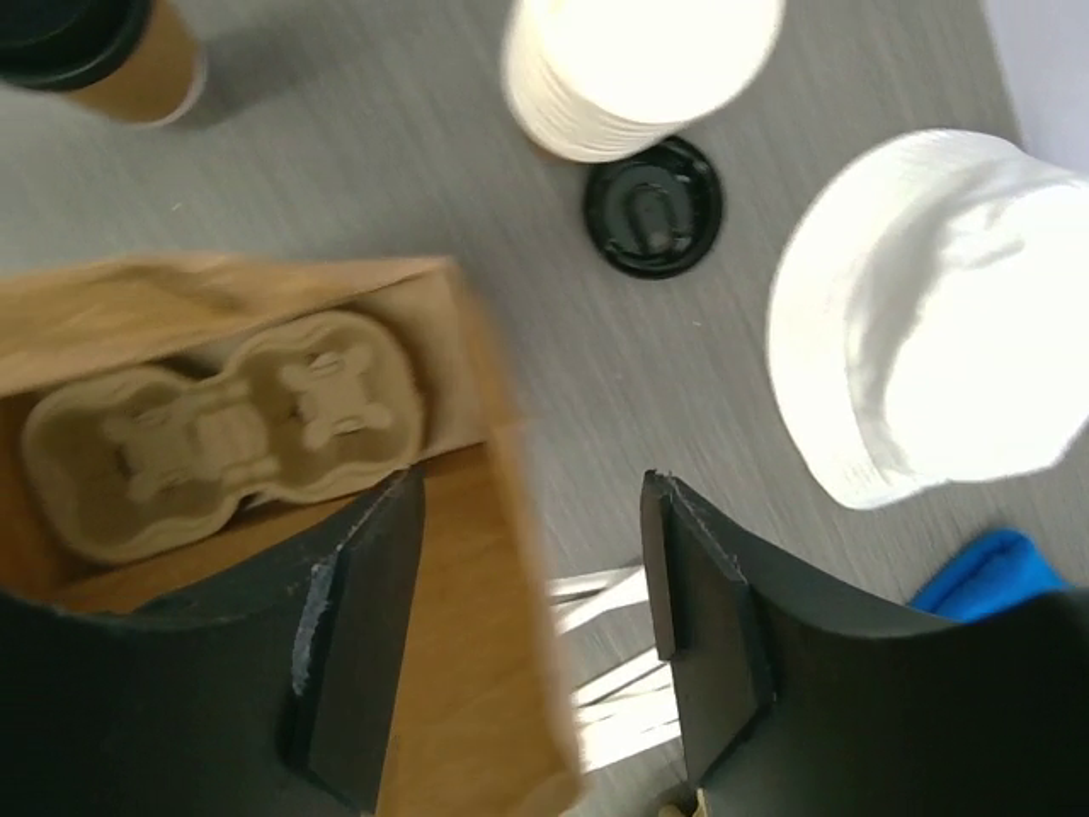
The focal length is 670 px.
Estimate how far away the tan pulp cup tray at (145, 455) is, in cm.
36.3
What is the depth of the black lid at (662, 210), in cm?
41.6
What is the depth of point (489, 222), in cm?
41.9
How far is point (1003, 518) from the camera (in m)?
0.52
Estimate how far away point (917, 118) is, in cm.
44.9
